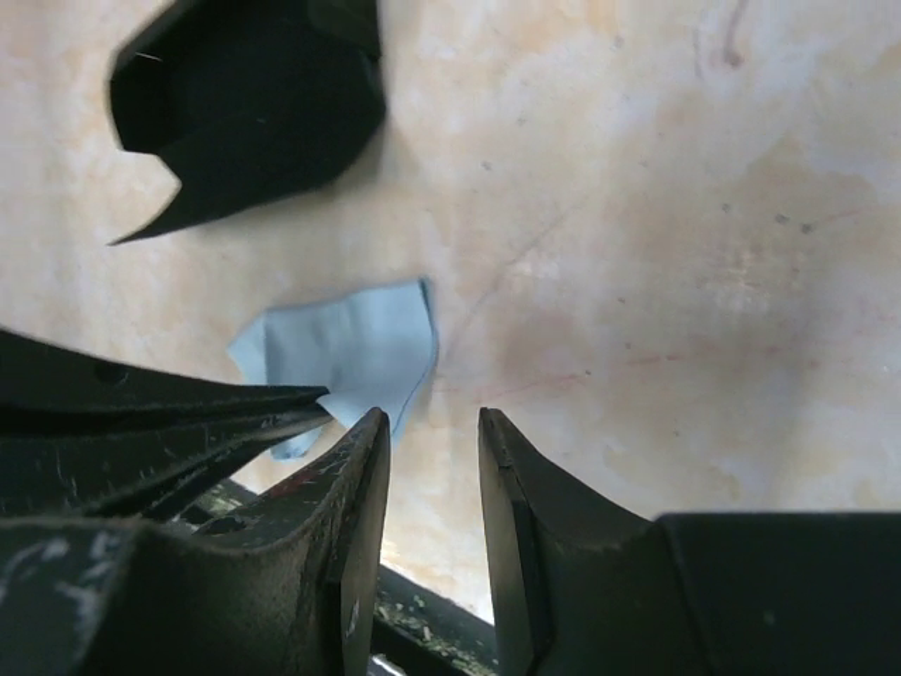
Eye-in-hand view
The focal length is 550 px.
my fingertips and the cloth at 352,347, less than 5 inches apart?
Yes
